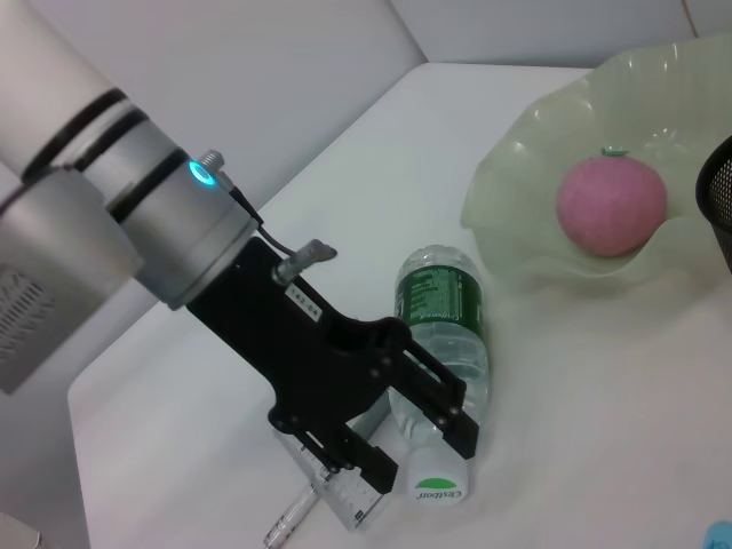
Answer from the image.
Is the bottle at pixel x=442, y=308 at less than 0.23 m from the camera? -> no
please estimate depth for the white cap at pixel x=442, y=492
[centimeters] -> Its depth is about 36 cm.
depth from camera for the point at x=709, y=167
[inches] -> About 12 in.
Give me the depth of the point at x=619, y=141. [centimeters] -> It's about 50 cm away.
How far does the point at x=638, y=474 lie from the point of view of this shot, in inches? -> 13 in, roughly.
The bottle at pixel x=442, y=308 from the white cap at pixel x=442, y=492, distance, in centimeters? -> Approximately 11 cm.
